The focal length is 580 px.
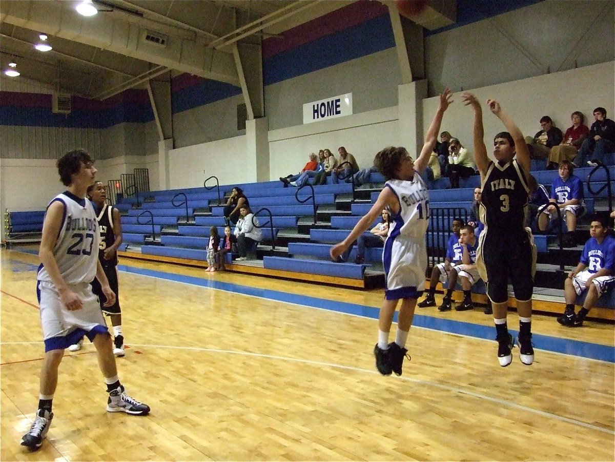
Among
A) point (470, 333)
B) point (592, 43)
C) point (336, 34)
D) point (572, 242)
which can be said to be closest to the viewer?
point (470, 333)

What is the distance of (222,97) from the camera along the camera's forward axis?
1831 centimetres

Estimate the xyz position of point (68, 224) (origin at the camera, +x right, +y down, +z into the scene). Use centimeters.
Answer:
(-140, -4, 338)

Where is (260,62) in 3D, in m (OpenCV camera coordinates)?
(-1.33, -4.74, 16.23)

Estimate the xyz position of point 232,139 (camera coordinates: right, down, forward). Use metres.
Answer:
(-2.31, -2.80, 17.78)

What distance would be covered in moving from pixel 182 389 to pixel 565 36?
883 cm

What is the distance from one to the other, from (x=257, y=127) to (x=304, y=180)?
3513 millimetres

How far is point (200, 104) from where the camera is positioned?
19.3 m

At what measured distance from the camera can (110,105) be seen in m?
23.6

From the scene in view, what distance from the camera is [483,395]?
13.1 feet

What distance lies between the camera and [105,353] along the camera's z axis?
3633mm

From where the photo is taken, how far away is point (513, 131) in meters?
3.87

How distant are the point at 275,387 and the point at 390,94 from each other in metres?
9.74

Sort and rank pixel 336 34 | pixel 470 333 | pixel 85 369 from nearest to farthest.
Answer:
pixel 85 369, pixel 470 333, pixel 336 34

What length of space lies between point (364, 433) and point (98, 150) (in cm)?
2326

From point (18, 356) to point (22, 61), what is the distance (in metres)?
19.2

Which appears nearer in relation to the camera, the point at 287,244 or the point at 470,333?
the point at 470,333

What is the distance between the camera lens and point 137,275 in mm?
12117

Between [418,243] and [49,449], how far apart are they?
2.52 metres

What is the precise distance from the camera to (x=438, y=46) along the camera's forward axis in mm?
11703

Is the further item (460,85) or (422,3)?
(460,85)

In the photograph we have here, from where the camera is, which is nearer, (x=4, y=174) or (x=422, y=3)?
(x=422, y=3)

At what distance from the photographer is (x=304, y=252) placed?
34.8 feet
